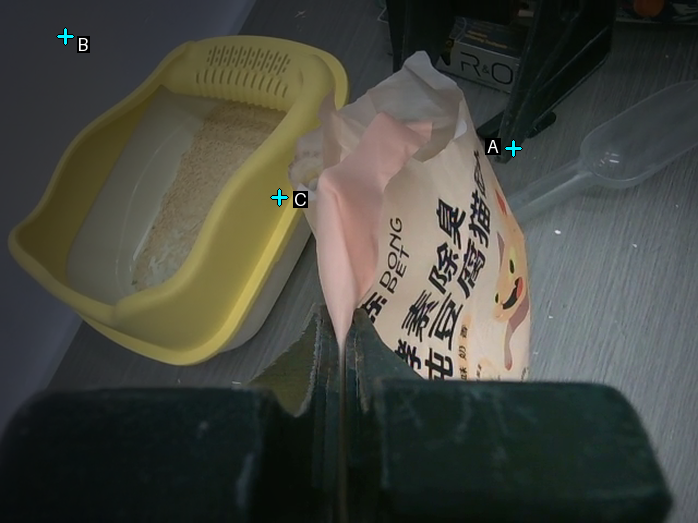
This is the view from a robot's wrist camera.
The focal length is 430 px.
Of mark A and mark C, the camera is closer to mark A.
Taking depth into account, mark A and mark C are 225 mm apart.
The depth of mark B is 486 mm.
